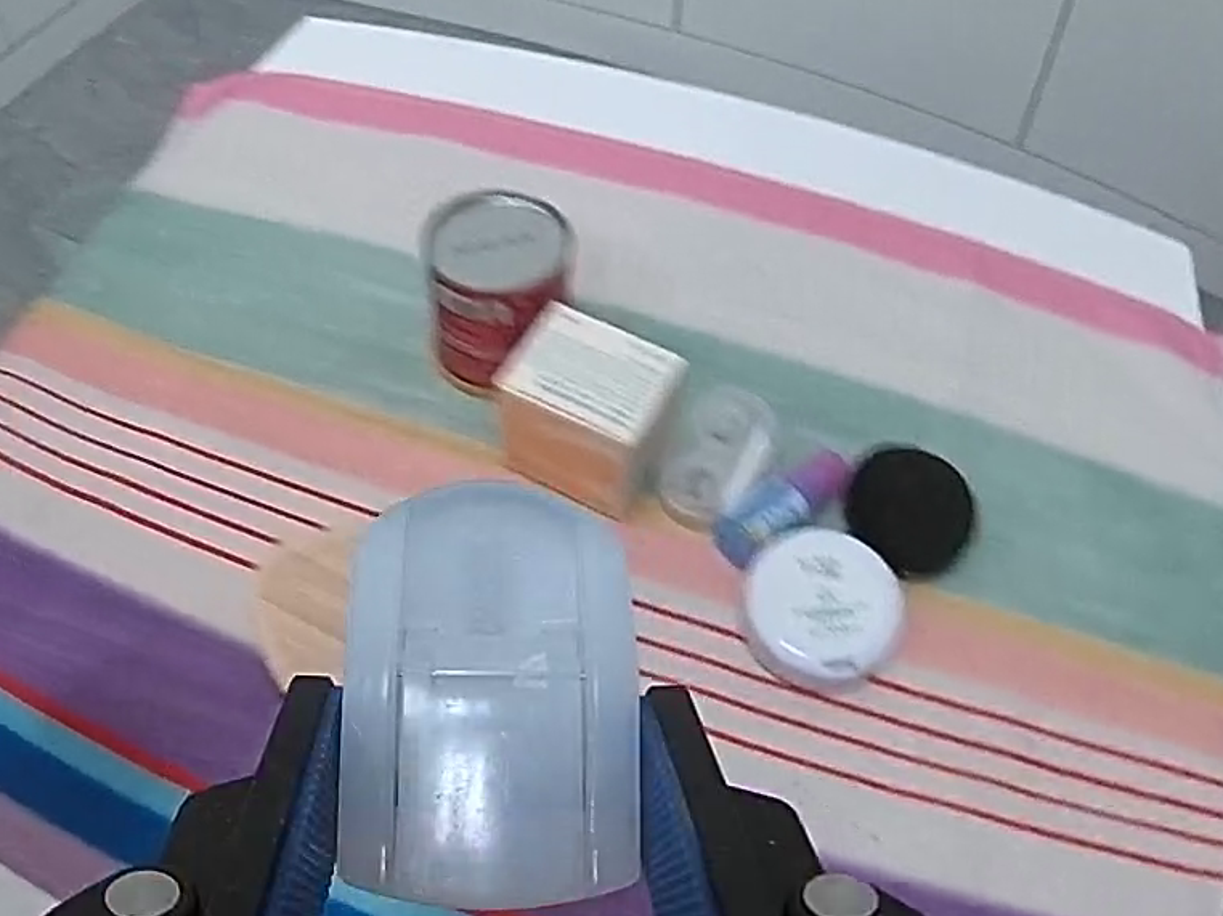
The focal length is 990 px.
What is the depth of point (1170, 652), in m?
0.312
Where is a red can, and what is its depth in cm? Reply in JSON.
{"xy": [493, 252], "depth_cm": 36.0}
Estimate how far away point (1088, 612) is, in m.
0.325
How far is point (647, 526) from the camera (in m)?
0.359
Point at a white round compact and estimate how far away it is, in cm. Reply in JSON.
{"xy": [824, 599], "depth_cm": 32.0}
